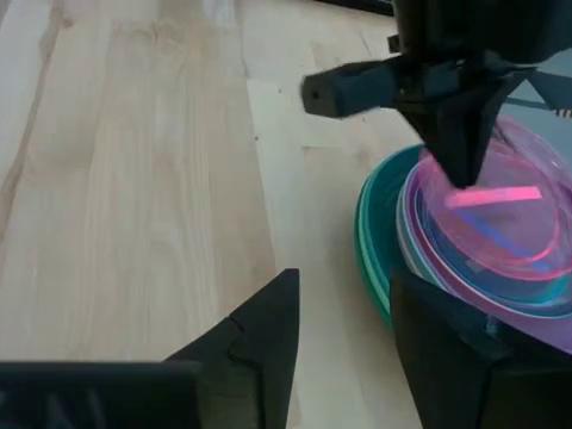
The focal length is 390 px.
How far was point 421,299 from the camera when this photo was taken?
82mm

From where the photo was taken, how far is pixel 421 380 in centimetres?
8.2

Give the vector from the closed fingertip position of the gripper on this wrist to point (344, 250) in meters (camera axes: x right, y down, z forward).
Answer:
(0.035, 0.012, 0.223)

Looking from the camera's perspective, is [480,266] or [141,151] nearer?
[480,266]

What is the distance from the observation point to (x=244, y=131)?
38.4cm

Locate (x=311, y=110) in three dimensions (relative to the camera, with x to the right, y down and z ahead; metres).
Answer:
(0.014, -0.057, 0.210)

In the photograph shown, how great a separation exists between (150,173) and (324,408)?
226 mm

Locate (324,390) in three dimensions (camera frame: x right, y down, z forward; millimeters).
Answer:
(27, 120, 261)

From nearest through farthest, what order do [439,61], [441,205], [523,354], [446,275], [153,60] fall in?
[523,354]
[439,61]
[446,275]
[441,205]
[153,60]

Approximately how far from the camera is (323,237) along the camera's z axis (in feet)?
1.096

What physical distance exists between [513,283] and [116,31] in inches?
17.77

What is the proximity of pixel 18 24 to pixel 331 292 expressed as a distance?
1.305 feet

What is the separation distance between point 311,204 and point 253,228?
2.45 inches

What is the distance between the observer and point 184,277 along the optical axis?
0.283m

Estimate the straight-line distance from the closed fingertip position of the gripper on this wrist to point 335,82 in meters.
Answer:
0.114

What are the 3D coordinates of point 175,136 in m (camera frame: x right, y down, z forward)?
(-0.100, -0.071, 0.359)

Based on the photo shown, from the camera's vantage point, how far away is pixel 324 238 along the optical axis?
334 mm

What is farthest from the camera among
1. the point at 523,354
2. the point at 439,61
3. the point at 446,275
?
the point at 446,275

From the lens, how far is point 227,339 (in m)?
0.066

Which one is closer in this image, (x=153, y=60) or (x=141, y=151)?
(x=141, y=151)

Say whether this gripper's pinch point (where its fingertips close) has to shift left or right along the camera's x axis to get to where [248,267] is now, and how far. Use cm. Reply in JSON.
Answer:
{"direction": "left", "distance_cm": 4.5}

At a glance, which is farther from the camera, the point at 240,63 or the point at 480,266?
the point at 240,63

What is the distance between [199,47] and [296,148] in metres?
0.173

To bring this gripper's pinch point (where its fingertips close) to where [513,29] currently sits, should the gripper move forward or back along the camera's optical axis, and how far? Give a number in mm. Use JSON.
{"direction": "forward", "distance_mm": 61}

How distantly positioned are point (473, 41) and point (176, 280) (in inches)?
9.39

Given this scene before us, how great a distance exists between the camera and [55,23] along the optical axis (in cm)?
40.6

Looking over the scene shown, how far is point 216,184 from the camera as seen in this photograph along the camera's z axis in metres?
0.339
